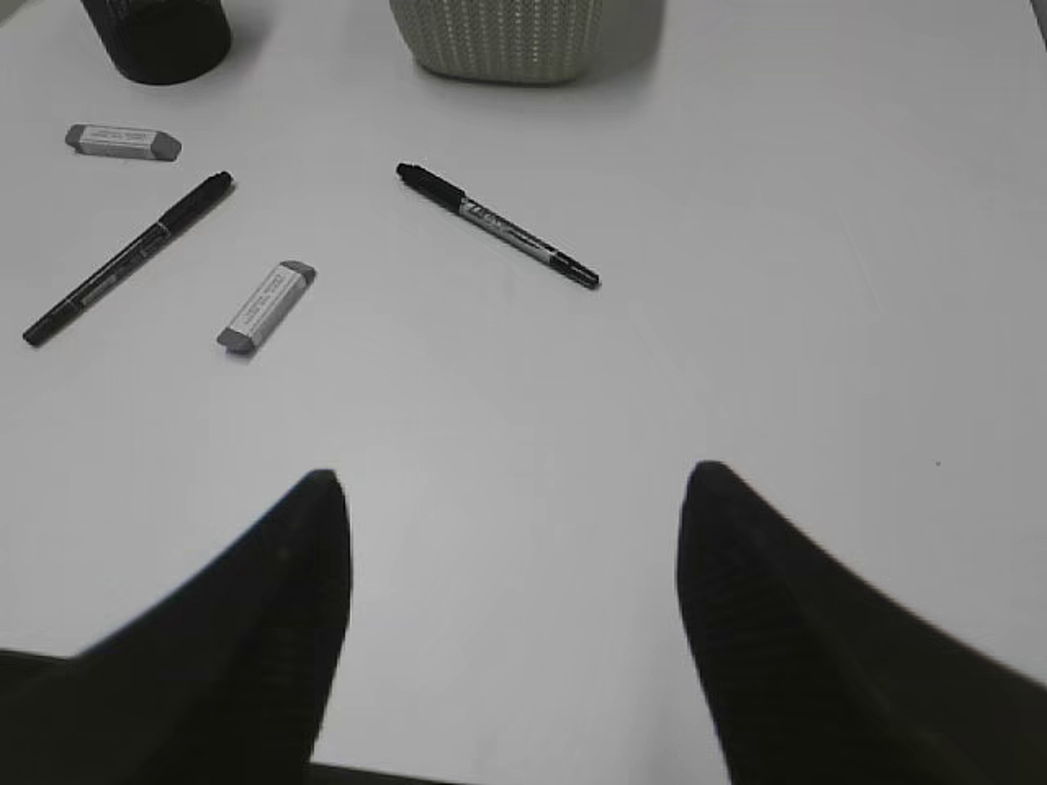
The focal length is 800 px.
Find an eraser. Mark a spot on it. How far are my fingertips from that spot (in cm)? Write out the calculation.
Where the fingertips would meet: at (518, 530), depth ≈ 12.1 cm
Eraser: at (92, 139), depth ≈ 47.4 cm
Forward = object depth - fingertip depth = 47.4 - 12.1 = 35.3 cm
Right of the fingertips ≈ -25.3 cm
Down from the fingertips ≈ -15.6 cm
Distance = sqrt(forward^2 + right^2 + down^2) = sqrt(35.3^2 + (-25.3)^2 + (-15.6)^2) = 46.1 cm
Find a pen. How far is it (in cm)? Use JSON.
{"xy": [422, 180], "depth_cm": 45.8}
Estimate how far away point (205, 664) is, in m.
0.072
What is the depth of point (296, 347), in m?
0.407
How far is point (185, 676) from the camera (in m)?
0.070
